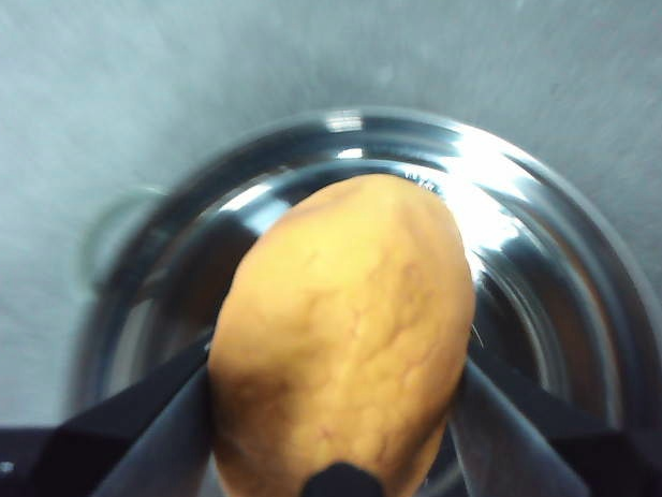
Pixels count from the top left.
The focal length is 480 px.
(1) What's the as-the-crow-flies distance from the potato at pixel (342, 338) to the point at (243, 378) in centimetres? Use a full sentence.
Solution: The estimated distance from the point at (243, 378) to the potato at pixel (342, 338) is 2.1 centimeters.
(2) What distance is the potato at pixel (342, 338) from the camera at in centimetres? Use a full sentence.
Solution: The potato at pixel (342, 338) lies at roughly 8.5 centimeters from the camera.
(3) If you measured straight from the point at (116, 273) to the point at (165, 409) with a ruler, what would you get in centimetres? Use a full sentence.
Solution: From the point at (116, 273) to the point at (165, 409) it is 17.9 centimeters.
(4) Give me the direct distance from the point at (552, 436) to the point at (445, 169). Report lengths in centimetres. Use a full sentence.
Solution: The 3D distance between the point at (552, 436) and the point at (445, 169) comes to 16.9 centimeters.
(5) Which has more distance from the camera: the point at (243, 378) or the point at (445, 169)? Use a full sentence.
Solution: Depth comparison of the point at (445, 169) and the point at (243, 378): the farther is the point at (445, 169).
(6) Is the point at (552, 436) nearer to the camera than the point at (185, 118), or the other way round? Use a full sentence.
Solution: Of the point at (185, 118) and the point at (552, 436), the camera is closer to the point at (552, 436).
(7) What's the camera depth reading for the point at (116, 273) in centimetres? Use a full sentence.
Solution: The point at (116, 273) lies at roughly 23.8 centimeters from the camera.
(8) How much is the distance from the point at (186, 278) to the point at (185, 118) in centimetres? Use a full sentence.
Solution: The actual distance between the point at (186, 278) and the point at (185, 118) is close to 21.6 centimeters.
